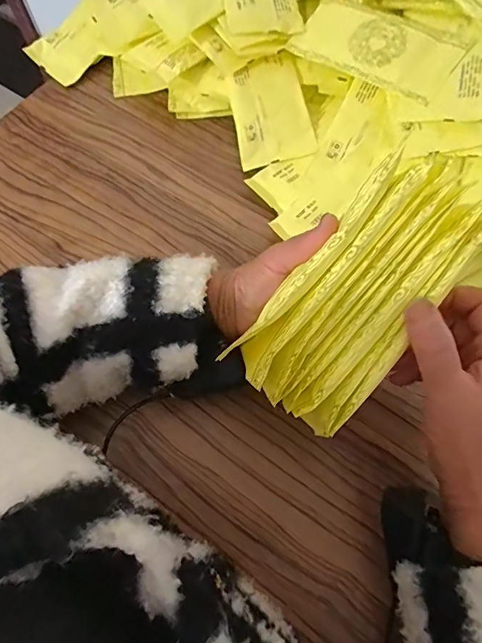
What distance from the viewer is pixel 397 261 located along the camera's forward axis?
0.253 m

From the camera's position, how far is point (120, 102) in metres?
0.543

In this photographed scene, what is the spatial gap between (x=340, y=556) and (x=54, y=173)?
48.5cm

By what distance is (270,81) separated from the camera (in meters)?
0.501

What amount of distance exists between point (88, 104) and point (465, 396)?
1.758 feet

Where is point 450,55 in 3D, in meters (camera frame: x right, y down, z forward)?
(0.213, -0.270, 0.443)

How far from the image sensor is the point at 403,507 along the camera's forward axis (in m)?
0.285

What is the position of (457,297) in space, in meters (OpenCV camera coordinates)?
(0.141, -0.016, 0.280)

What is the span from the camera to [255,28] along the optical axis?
491 mm

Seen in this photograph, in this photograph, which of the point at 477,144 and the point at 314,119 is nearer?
the point at 477,144

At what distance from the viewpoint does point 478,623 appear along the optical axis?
22.5 centimetres

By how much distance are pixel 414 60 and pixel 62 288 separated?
41.5 cm

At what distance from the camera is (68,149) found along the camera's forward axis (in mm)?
506

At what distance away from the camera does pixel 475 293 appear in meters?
0.273

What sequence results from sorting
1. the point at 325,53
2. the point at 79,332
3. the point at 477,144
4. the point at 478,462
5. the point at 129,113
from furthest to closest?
1. the point at 129,113
2. the point at 325,53
3. the point at 477,144
4. the point at 79,332
5. the point at 478,462

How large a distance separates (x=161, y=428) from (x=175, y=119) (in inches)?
14.64

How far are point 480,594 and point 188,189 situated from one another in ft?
1.417

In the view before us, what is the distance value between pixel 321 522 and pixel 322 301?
0.204 meters

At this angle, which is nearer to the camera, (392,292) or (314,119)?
(392,292)

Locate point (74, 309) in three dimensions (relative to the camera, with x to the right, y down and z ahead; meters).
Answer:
(-0.123, -0.009, 0.317)

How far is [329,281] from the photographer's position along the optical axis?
24.9cm

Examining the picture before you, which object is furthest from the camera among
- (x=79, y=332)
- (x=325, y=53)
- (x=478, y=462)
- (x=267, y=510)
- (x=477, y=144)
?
(x=325, y=53)
